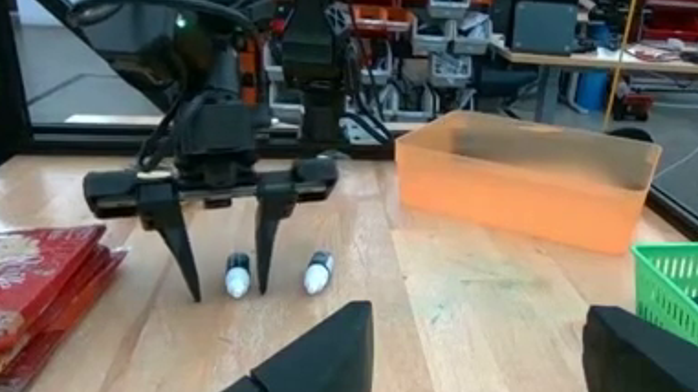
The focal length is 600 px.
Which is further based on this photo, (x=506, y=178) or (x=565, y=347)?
(x=506, y=178)

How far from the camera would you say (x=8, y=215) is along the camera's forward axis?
598 millimetres

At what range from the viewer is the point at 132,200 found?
44.0 centimetres

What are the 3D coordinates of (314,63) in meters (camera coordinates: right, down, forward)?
(-0.037, -0.150, 0.692)

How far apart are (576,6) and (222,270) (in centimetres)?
213.9

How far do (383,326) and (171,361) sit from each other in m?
0.144

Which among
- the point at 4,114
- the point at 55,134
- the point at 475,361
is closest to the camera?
the point at 475,361

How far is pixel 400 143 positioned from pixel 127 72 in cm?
26.9

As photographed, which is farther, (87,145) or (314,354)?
(87,145)

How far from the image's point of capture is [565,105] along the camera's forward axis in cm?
330.8

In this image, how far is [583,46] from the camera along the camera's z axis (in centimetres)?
241.4

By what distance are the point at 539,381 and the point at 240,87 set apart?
0.313 m

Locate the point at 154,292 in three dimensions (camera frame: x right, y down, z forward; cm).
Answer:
(-14.6, 7.4, 46.9)

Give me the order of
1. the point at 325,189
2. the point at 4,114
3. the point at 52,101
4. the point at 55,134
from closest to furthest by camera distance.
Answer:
the point at 325,189 → the point at 4,114 → the point at 55,134 → the point at 52,101

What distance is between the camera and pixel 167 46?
0.411m

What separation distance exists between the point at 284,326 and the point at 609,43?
254.7cm

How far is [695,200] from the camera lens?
2791 millimetres

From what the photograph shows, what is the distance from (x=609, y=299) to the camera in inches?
18.20

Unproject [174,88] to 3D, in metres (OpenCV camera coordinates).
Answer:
(-0.125, -0.078, 0.454)

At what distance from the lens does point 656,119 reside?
3998mm

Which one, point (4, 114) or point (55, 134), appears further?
point (55, 134)

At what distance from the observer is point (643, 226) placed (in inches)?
23.39

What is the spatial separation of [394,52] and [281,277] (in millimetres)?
2092
